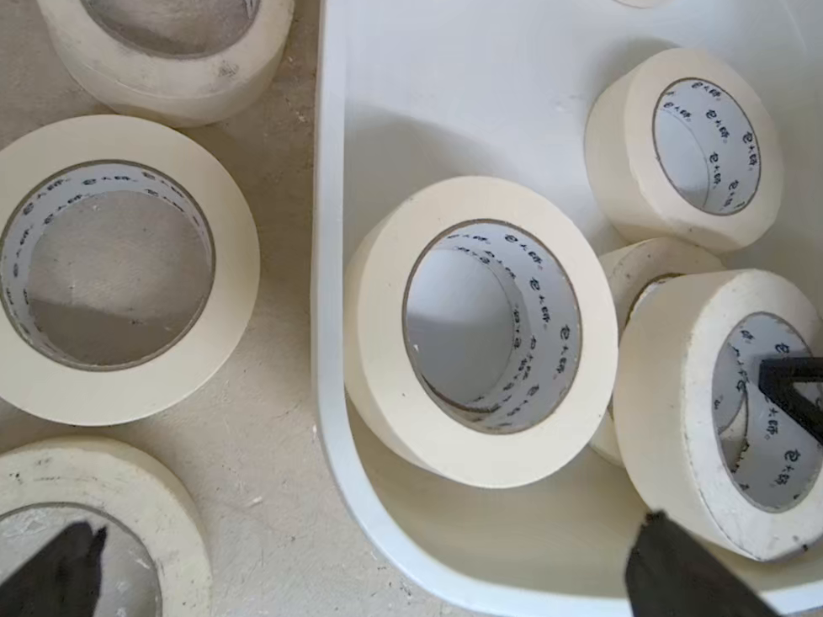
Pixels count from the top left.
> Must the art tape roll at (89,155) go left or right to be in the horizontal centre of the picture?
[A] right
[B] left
A
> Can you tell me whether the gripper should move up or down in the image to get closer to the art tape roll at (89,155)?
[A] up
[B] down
A
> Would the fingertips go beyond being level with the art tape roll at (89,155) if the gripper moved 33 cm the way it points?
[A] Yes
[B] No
A
